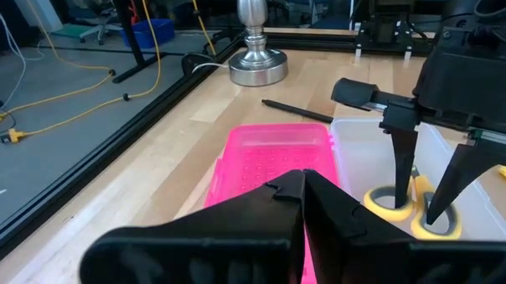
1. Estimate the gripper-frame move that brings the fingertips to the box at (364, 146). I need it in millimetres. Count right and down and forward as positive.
120, 87, 256
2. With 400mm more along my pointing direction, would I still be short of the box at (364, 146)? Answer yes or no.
No.
